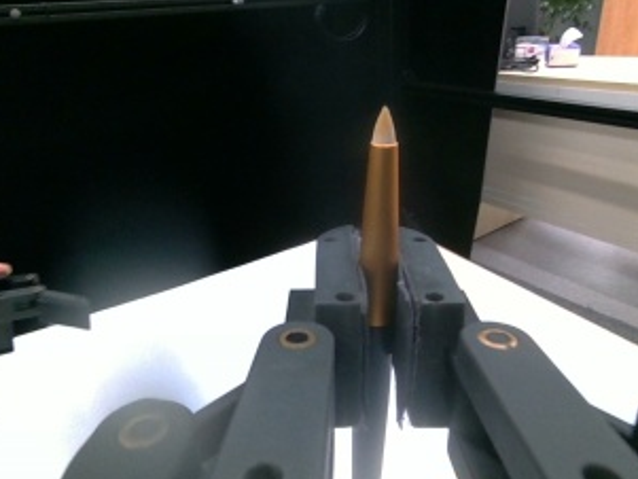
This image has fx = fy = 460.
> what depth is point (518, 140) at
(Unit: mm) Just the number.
1601
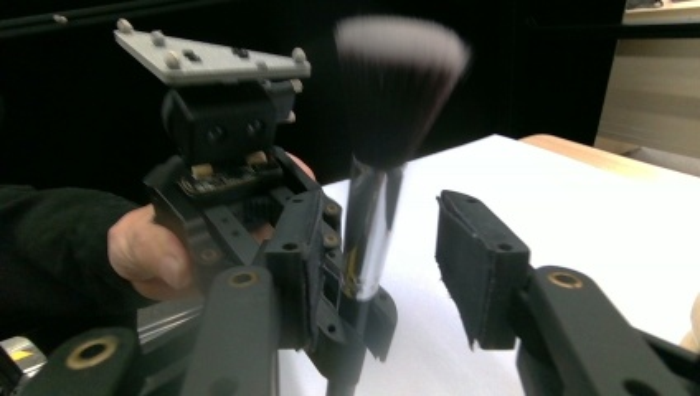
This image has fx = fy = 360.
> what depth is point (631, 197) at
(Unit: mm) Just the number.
398
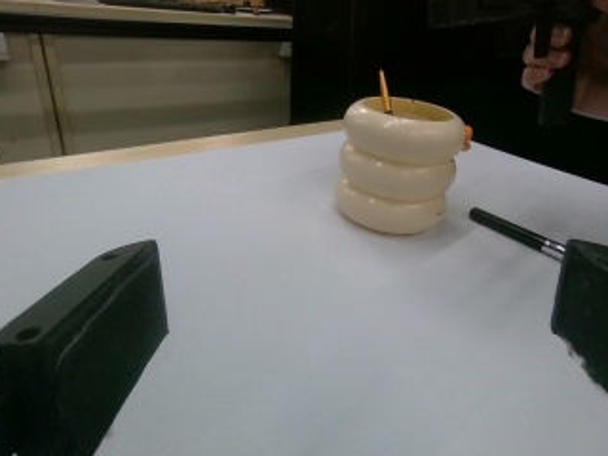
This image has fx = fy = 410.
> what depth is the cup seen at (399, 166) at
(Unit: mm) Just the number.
324
